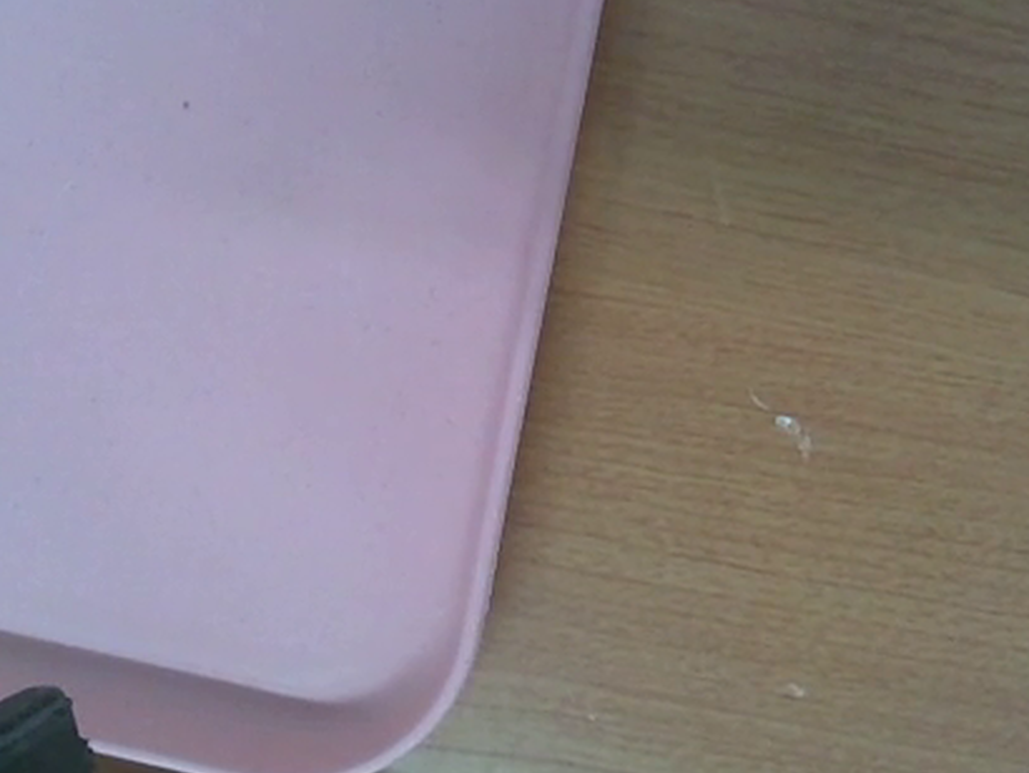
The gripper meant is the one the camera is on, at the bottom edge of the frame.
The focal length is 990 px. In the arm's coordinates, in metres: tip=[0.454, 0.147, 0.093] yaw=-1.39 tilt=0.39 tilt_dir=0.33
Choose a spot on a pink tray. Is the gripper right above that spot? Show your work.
Pink tray: at (166, 121)
Going straight down, the gripper lands at: (598, 579)
Offset right in the picture: about -0.076 m
Offset up in the picture: about 0.081 m
Picture right, in the arm's axes = (cos(yaw), sin(yaw)) = (cos(-1.39), sin(-1.39)) = (0.180, -0.984)
Picture up, in the arm's axes = (-sin(yaw), cos(yaw)) = (0.984, 0.180)
Move = offset right * picture right + offset up * picture up = -0.076 * (0.180, -0.984) + 0.081 * (0.984, 0.180) = (0.066, 0.089) m
Target = tip + move = (0.454, 0.147) + (0.066, 0.089) = (0.520, 0.236) m
Length of the move = sqrt(0.066^2 + 0.089^2) = 0.111 m
Lined up (within 0.02 m)? 0.111 >= 0.02, so no
